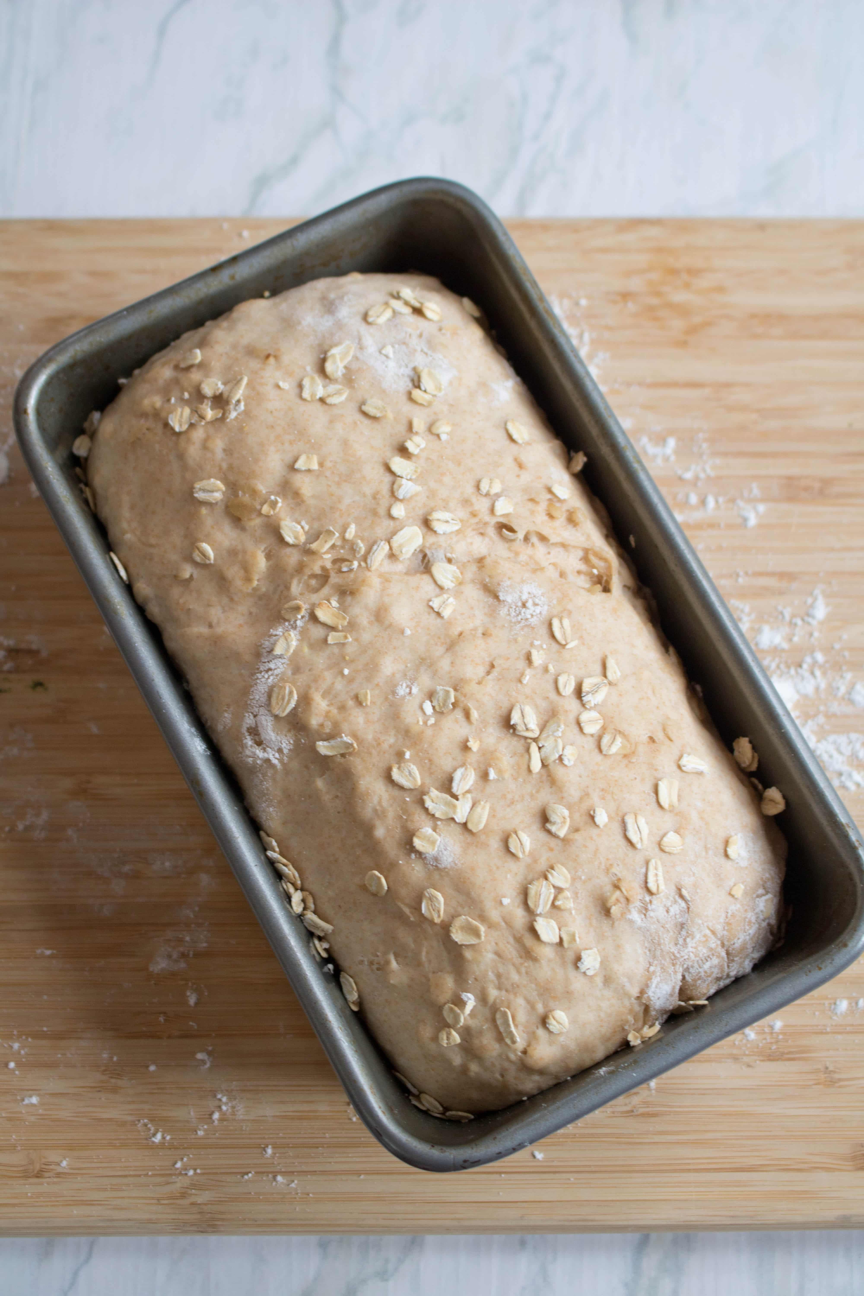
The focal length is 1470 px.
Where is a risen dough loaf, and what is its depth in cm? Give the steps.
Location: (431, 683)
Opposite edges: (231, 314), (632, 1039)
Apparent size = √((632 - 231)² + (1039 - 314)²) = 829 px
Actual size ≈ 21.0 cm
Depth = focal length · actual size / apparent size = 1470 · 21.0 / 829 = 37.2 cm
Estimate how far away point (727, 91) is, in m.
0.496
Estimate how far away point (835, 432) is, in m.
0.448
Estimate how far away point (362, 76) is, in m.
0.494
